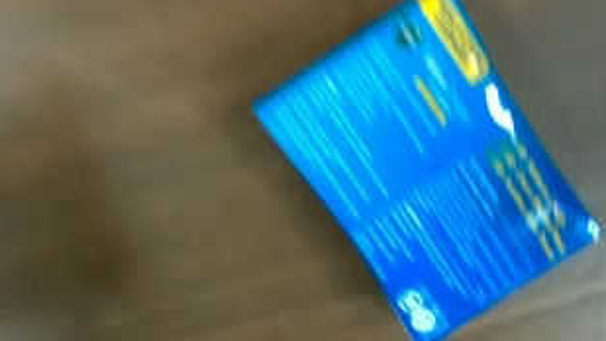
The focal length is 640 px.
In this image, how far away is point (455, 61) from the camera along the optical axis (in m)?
0.222

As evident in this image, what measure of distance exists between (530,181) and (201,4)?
141 millimetres

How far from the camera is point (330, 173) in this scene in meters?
0.229

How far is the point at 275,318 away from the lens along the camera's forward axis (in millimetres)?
270

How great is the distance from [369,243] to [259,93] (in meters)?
0.074

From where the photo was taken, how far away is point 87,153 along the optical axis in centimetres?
25.4

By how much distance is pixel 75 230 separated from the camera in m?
0.259

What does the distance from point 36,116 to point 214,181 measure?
0.246 feet

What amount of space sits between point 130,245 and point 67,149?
4.6 cm

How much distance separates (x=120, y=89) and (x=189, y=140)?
3.4cm

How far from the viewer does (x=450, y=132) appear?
0.741 ft

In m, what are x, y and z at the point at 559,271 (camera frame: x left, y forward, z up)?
(-0.109, 0.271, -0.043)

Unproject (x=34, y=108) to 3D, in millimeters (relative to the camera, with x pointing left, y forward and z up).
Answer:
(106, 250, 25)

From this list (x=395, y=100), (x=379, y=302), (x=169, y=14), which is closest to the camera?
(x=395, y=100)

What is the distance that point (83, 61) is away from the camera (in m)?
0.248

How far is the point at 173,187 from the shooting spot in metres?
0.258

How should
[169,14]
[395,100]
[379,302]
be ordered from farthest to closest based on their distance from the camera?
[379,302] → [169,14] → [395,100]

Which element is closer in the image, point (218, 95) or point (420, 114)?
point (420, 114)

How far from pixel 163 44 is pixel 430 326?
14.9 centimetres

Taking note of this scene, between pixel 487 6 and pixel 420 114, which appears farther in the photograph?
pixel 487 6

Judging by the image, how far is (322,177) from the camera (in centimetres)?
22.9

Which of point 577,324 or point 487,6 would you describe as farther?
point 577,324

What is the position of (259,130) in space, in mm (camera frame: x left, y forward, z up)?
(17, 255, 16)
